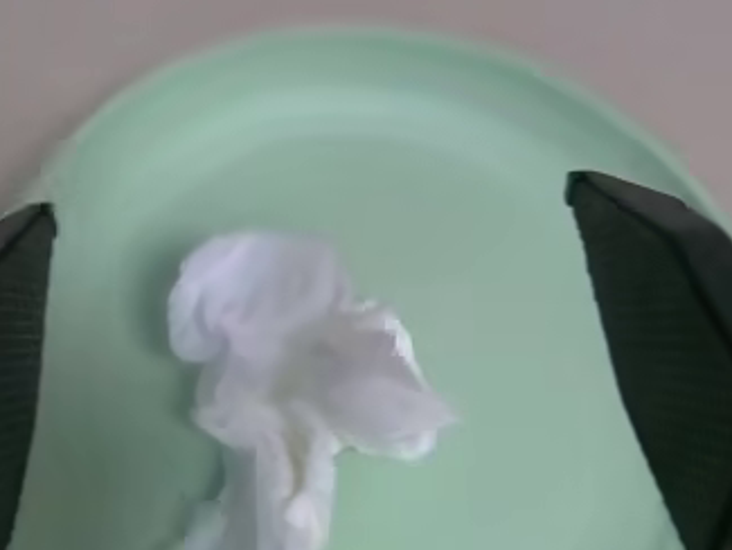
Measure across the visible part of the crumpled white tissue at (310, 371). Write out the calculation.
True size ≈ 7.3 cm
Edges: (300, 235), (323, 548)
Size in the image = √((323 − 300)² + (548 − 235)²) = 314 px
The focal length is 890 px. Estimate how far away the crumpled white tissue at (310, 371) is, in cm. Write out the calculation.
Distance = focal length × true size ÷ size in the image = 890 × 7.3 ÷ 314 = 20.7 cm
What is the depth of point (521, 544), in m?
0.20
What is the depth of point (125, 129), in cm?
23.3
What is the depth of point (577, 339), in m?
0.23
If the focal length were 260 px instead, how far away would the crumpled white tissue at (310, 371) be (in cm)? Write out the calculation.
Distance = focal length × true size ÷ size in the image = 260 × 7.3 ÷ 314 = 6.0 cm
